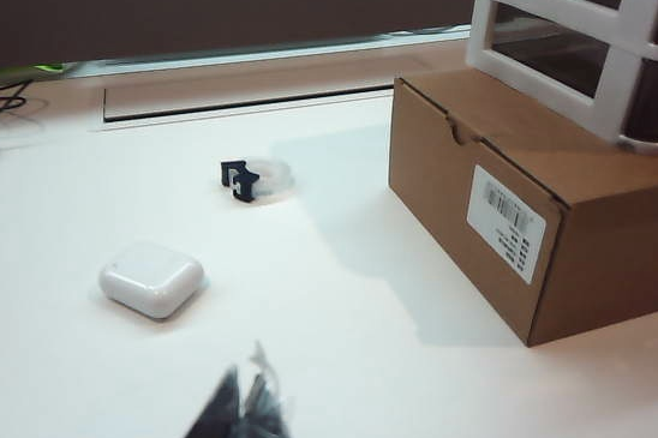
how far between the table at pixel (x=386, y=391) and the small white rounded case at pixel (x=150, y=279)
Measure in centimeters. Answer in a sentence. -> The actual distance between the table at pixel (x=386, y=391) and the small white rounded case at pixel (x=150, y=279) is close to 14.2 cm.
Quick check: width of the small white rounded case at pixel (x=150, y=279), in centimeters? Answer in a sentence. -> The estimated width of the small white rounded case at pixel (x=150, y=279) is 5.3 cm.
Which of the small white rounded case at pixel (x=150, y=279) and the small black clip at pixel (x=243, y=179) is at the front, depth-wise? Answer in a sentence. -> From the camera's viewpoint, the closer of the small white rounded case at pixel (x=150, y=279) and the small black clip at pixel (x=243, y=179) is the small white rounded case.
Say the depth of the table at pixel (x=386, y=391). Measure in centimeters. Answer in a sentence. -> Relative to the camera, the table at pixel (x=386, y=391) sits at a depth of 26.7 cm.
